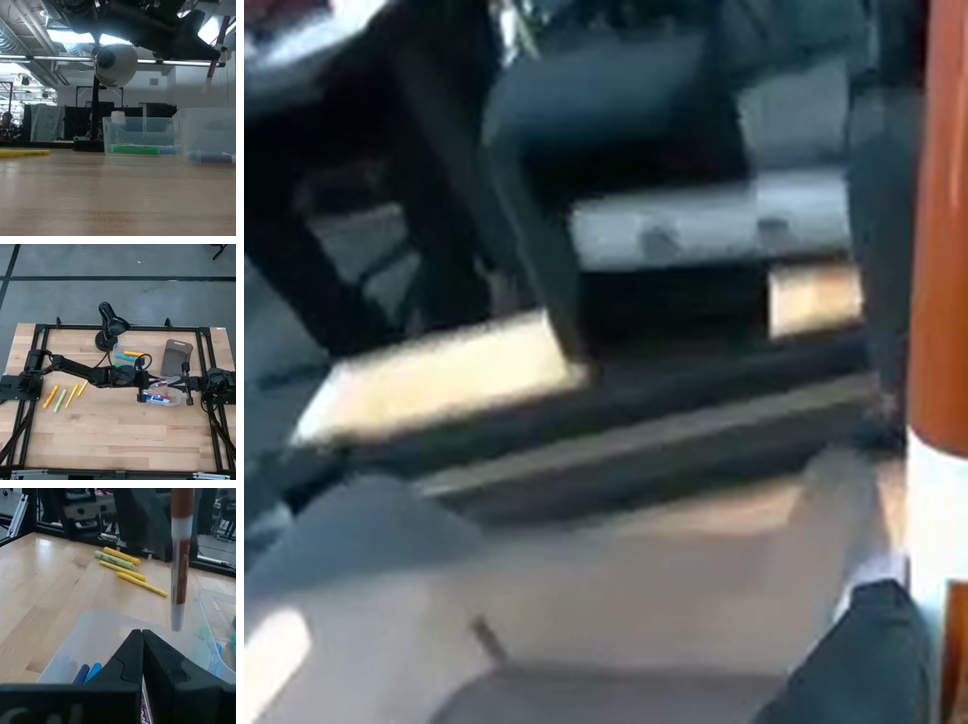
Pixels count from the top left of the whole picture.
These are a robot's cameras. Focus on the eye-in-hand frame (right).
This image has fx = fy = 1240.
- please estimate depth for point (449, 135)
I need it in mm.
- 1940 mm
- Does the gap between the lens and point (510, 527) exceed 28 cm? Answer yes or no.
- Yes
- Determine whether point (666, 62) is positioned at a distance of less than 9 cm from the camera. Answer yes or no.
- No
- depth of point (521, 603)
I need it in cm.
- 41 cm
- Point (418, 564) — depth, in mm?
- 408 mm
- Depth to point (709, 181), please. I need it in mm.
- 228 mm
